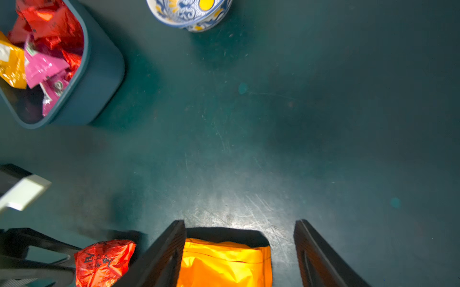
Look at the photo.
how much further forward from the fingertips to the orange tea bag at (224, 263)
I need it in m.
0.048 m

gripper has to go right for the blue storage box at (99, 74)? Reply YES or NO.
NO

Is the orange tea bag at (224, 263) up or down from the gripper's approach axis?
Down

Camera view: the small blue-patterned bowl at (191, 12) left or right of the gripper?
Left

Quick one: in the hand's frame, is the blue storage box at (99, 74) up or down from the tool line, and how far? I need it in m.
Up: 0.066 m

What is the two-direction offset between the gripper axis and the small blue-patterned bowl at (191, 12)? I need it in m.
Left: 0.062 m, up: 0.139 m

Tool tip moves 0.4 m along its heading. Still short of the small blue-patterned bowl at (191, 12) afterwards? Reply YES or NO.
NO

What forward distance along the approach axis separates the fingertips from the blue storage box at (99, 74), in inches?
7.1 in

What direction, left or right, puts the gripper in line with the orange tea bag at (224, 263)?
Left

